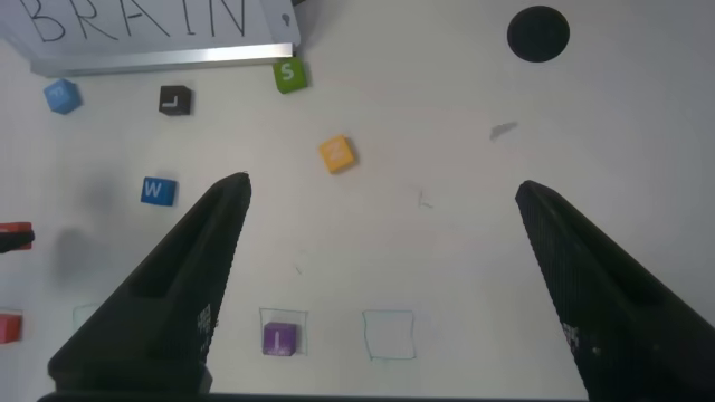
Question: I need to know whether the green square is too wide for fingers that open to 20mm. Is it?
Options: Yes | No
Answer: Yes

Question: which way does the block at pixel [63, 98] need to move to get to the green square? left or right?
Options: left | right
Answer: right

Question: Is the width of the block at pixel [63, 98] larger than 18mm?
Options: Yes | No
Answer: Yes

